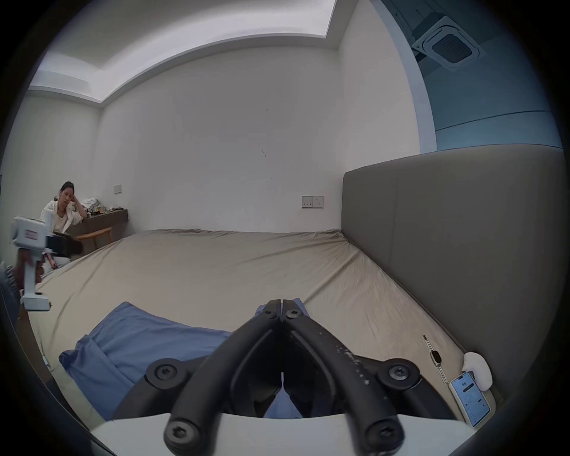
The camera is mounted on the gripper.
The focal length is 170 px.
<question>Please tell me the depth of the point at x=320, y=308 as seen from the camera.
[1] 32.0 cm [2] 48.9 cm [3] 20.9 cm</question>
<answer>2</answer>
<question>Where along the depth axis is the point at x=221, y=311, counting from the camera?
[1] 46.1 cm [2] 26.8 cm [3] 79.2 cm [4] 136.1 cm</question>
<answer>1</answer>
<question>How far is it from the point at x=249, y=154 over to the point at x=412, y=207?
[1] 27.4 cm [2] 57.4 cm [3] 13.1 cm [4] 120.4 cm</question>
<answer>4</answer>
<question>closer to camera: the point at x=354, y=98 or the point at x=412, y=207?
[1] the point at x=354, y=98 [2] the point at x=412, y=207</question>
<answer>2</answer>
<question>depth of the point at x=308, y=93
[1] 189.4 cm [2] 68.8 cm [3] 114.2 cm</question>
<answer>3</answer>
